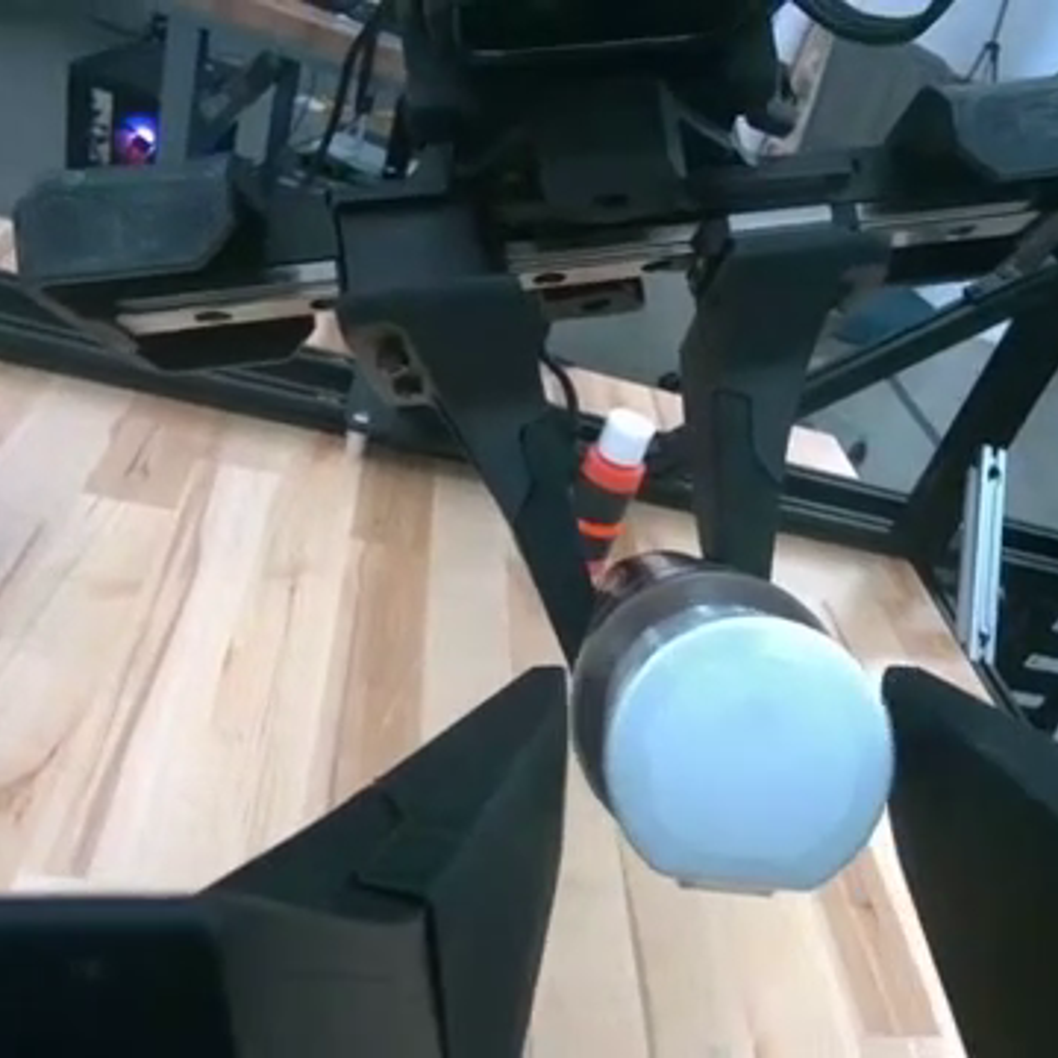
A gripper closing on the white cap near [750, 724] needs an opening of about 1.1 in.
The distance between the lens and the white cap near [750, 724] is 3.4 in.
